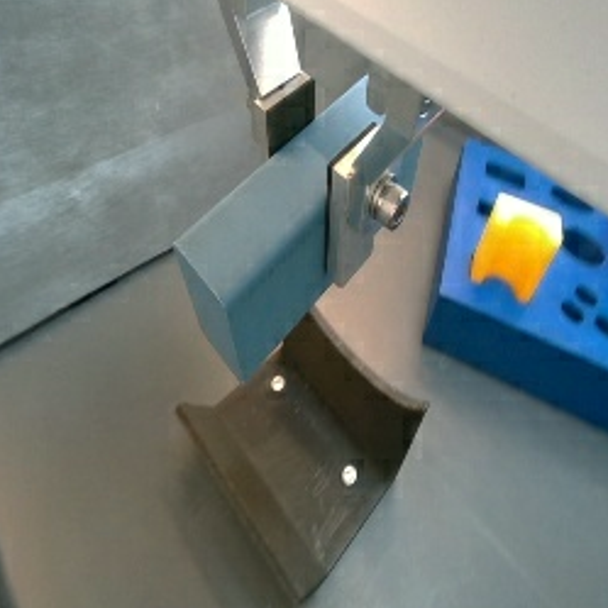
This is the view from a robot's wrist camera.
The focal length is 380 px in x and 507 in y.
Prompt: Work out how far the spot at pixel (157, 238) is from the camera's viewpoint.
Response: ~37.3 cm

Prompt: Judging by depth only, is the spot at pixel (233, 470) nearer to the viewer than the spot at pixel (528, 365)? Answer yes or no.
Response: yes

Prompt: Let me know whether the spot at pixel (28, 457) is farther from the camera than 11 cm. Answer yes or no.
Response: yes

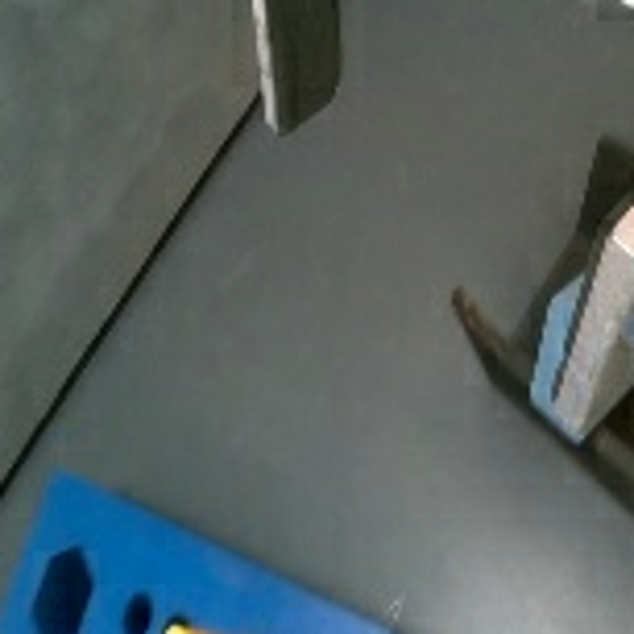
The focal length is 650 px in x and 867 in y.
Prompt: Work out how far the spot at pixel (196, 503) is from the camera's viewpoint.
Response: ~40.3 cm

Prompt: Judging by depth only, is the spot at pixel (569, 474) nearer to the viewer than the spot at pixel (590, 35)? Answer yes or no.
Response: yes

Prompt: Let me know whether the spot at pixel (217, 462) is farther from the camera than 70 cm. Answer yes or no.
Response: no

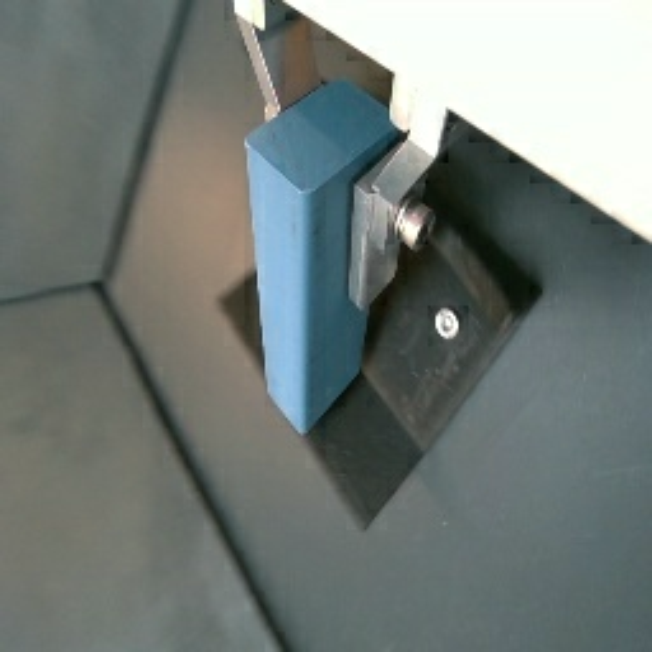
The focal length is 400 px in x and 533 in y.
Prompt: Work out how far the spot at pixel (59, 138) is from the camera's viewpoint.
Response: ~29.9 cm

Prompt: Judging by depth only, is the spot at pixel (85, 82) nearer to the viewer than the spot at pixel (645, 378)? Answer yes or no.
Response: no

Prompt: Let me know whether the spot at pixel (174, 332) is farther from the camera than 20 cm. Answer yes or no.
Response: yes

